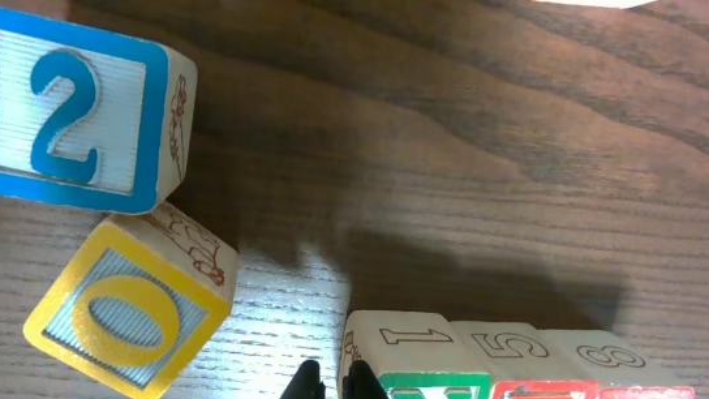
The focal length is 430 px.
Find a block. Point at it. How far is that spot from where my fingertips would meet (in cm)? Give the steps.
Where the fingertips would meet: pixel (325, 385), depth ≈ 9.5 cm
Block: pixel (82, 90), depth ≈ 6.9 cm
Forward = object depth - fingertip depth = 6.9 - 9.5 = -2.6 cm
Right of the fingertips ≈ -4.0 cm
Down from the fingertips ≈ -5.7 cm
Straight-line distance = √(forward² + right² + down²) = √((-2.6)² + (-4.0)² + (-5.7)²) = 7.4 cm
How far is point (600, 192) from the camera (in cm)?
12.4
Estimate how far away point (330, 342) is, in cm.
12.5
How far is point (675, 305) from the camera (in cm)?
14.1
